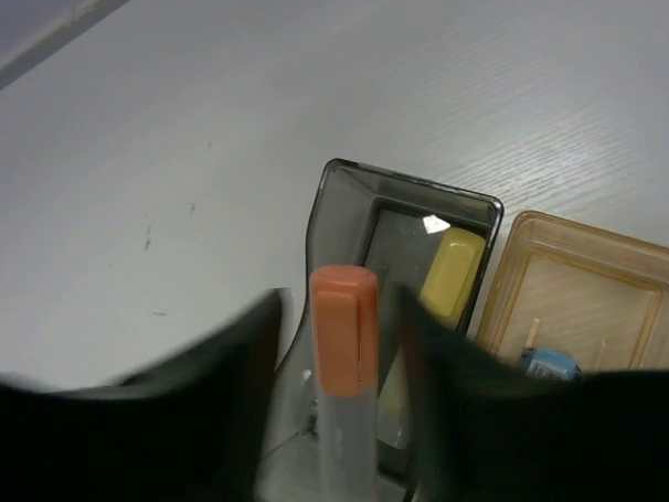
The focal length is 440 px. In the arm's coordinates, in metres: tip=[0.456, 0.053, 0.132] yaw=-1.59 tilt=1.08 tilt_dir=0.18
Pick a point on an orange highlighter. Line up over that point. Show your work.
Orange highlighter: pixel (342, 289)
Where the gripper would land: (340, 296)
Offset right in the image ~ 0.007 m
Offset up in the image ~ 0.001 m
Image right, in the arm's axes = (cos(yaw), sin(yaw)) = (cos(-1.59), sin(-1.59)) = (-0.019, -1.000)
Image up, in the arm's axes = (-sin(yaw), cos(yaw)) = (1.000, -0.019)
Move = offset right * image right + offset up * image up = 0.007 * (-0.019, -1.000) + 0.001 * (1.000, -0.019) = (0.001, -0.007) m
New position = tip + move = (0.456, 0.053) + (0.001, -0.007) = (0.457, 0.046) m
Length of the move = sqrt(0.001**2 + (-0.007)**2) = 0.007 m
Already lined up (within 0.02 m)? 0.007 < 0.02, so yes
